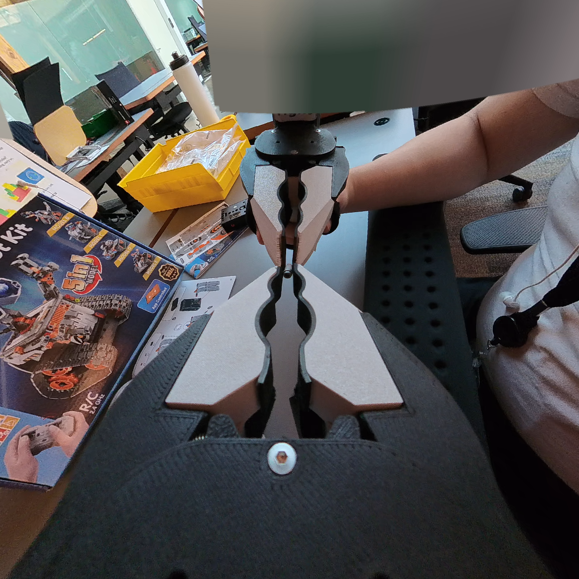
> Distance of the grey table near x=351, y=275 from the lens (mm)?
I'd say 343 millimetres.
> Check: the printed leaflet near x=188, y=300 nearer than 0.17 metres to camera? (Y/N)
N
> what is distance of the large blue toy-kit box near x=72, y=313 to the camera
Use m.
Close to 0.326 metres.
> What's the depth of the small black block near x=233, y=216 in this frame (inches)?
19.2 inches.
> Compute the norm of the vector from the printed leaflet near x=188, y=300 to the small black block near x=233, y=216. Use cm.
It's about 19.0 centimetres.
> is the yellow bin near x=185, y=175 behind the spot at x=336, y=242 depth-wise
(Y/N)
Y
